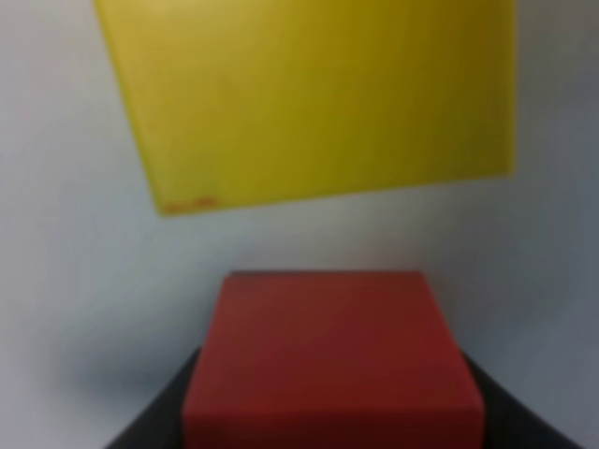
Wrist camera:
Prompt: If you stretched a string from point 574,65 straight to point 512,225, how long would it be (centimetres)? Round it.
Response: 4

Prompt: What's the distance from my viewpoint to point 512,225 (centimetres)? Round it.
Response: 13

Prompt: Point 516,33 is less than 8 centimeters from camera, true? (Y/N)
Response: N

Prompt: What's the as-the-crow-flies distance from point 577,165 to point 516,33 (centimetres)? Round it.
Response: 3

Prompt: Point 577,165 is how far from the camera (centimetres)? Round it.
Response: 13

Prompt: Between point 306,244 and point 562,16, which is nearer the lens?
Response: point 562,16

Prompt: From this vantage point, how far off is point 554,279 (centimetres)? Round it.
Response: 14

Prompt: Looking at this photo, what's the depth of point 574,65 (centimetres)? Round it.
Response: 12

